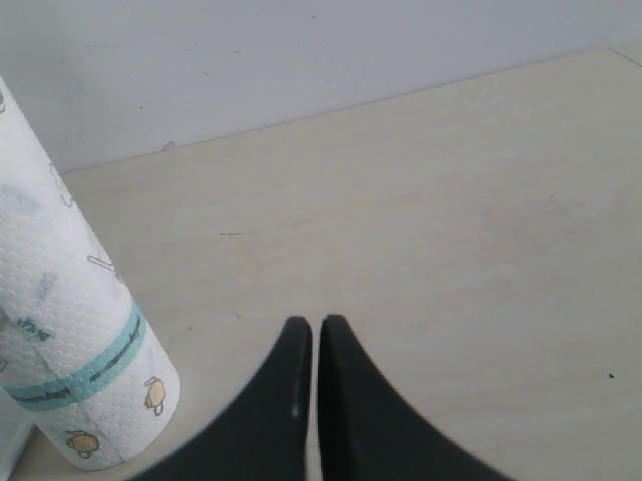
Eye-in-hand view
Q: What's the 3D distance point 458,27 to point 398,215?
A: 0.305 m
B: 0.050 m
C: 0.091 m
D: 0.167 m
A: A
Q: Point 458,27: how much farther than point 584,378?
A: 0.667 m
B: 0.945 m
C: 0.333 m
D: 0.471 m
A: C
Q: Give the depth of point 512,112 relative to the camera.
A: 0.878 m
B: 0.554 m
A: B
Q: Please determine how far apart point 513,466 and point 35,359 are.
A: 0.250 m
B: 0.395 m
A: A
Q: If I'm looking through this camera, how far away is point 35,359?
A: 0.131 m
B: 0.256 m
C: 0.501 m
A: B
